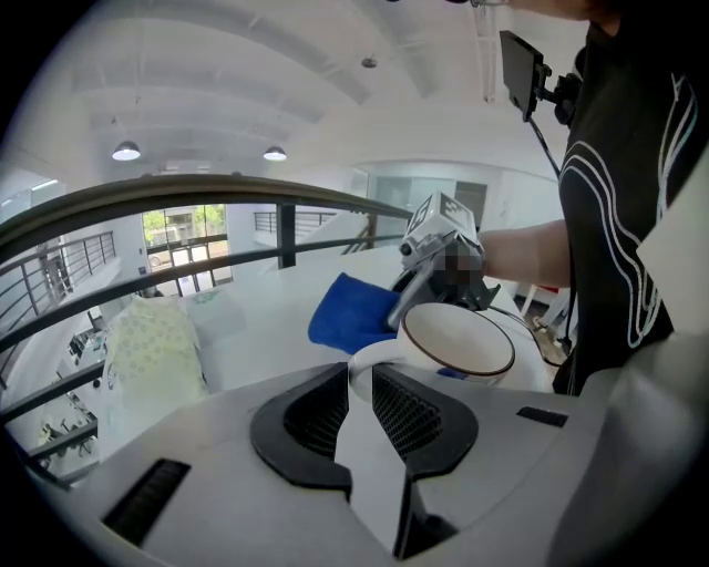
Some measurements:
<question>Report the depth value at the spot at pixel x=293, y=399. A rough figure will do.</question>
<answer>6 cm</answer>
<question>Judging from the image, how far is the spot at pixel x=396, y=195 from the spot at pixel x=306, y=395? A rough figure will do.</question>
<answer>526 cm</answer>
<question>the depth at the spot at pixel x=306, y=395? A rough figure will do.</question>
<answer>7 cm</answer>
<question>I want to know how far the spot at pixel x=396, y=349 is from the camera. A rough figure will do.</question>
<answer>11 cm</answer>
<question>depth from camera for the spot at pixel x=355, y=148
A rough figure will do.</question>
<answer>317 cm</answer>
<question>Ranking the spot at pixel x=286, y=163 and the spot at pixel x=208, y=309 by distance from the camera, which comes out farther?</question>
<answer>the spot at pixel x=286, y=163</answer>
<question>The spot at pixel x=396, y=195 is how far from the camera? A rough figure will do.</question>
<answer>450 cm</answer>
